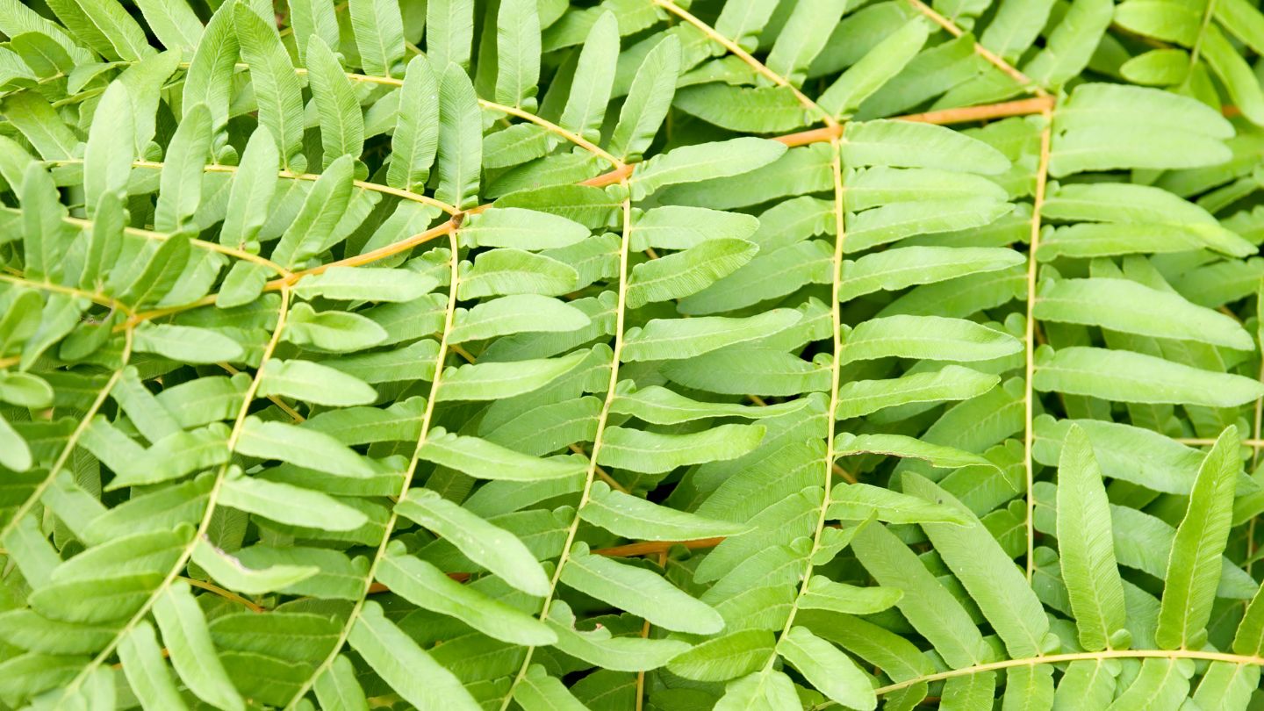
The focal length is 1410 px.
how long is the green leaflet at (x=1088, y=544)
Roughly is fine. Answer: 56 mm.
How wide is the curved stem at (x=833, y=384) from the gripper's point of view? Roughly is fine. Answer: 2 mm.
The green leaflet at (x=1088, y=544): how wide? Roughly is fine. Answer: 13 mm.
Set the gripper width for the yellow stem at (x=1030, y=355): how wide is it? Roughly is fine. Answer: 2 mm.
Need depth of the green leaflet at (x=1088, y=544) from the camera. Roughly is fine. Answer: 354 mm.
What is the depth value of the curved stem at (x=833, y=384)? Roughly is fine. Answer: 364 mm.
